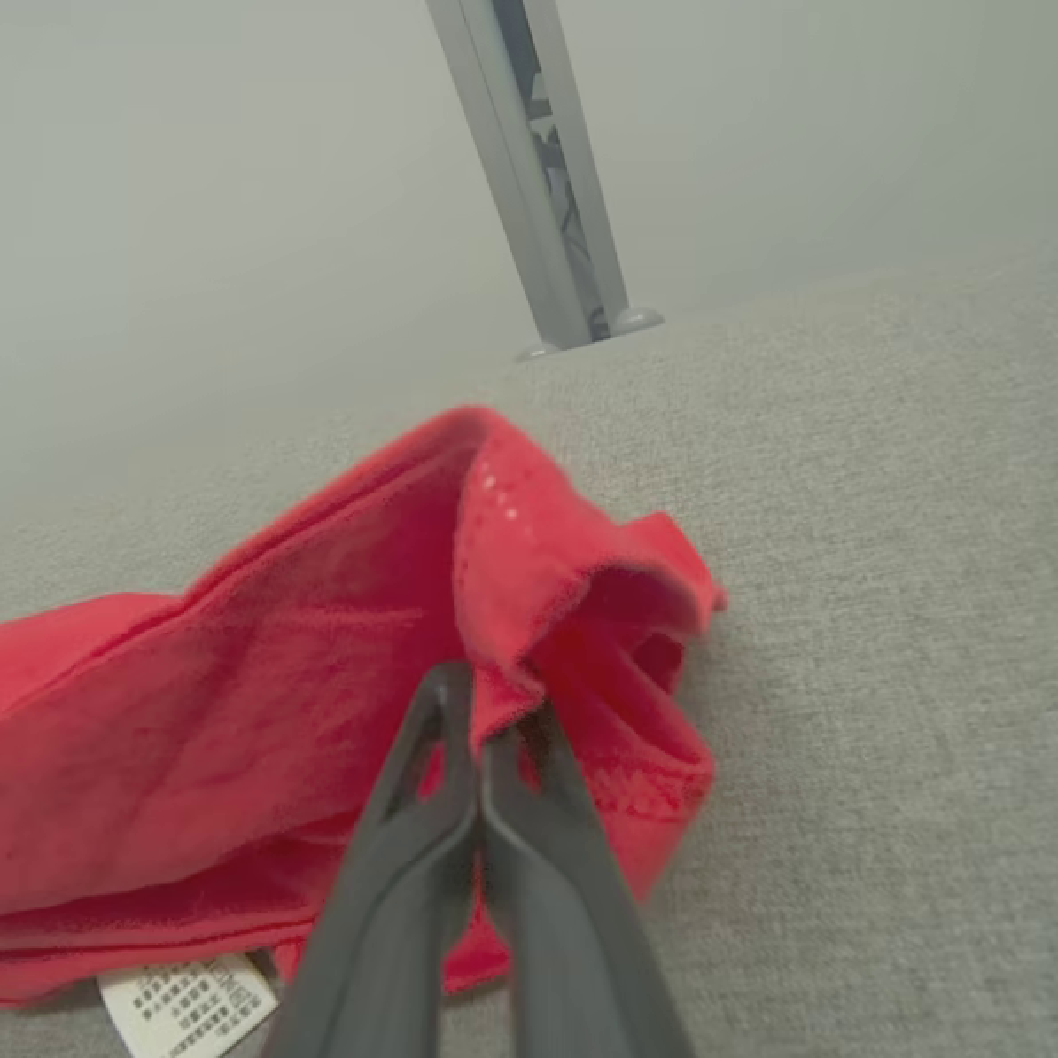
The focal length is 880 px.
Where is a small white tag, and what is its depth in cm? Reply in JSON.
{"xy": [188, 1007], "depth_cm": 15.9}
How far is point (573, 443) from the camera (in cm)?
27.1
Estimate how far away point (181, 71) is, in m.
0.543
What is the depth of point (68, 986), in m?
0.169
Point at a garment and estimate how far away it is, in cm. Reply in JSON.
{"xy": [46, 807], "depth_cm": 14.4}
